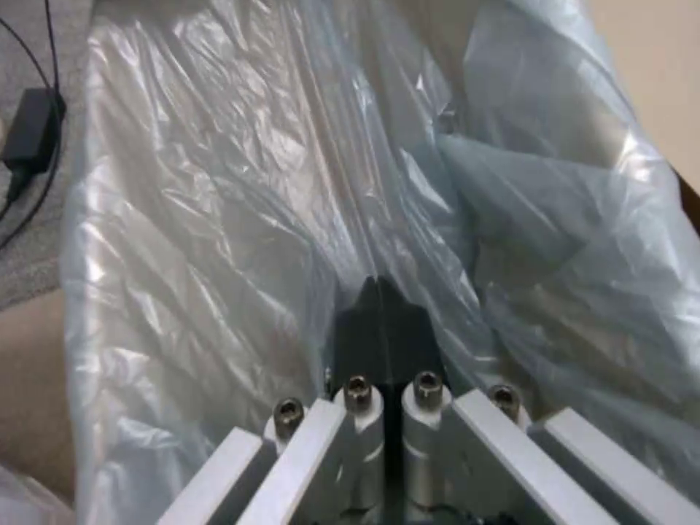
- How much distance separates the camera from the surface at (53, 352)?
- 46 centimetres
- What's the distance to the surface at (51, 340) from the camera position?
- 47 centimetres
- How much distance separates the camera from the surface at (55, 312)?
- 48 centimetres
- I'd like the distance from the camera to the surface at (27, 316).
- 48 centimetres
- Does the surface at (17, 285) or the surface at (685, 125) sit farther from the camera?
- The surface at (17, 285)
- Depth of the surface at (44, 275) from the viewer?
- 51 centimetres
- Determine the distance from the surface at (17, 285) to the surface at (685, 125).
- 79 centimetres
